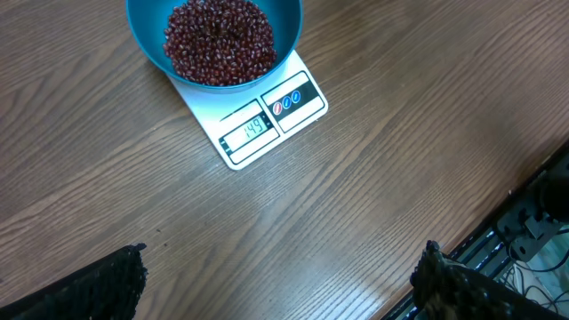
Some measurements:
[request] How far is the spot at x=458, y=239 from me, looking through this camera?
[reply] Roughly 40.5 cm
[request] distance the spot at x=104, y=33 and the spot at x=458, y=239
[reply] Roughly 54.5 cm
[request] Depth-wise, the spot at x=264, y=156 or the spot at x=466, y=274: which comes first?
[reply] The spot at x=466, y=274
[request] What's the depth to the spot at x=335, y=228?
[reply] Roughly 37.7 cm
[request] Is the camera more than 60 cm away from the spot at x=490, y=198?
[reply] Nope
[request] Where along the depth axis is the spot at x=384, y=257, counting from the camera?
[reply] Roughly 38.4 cm
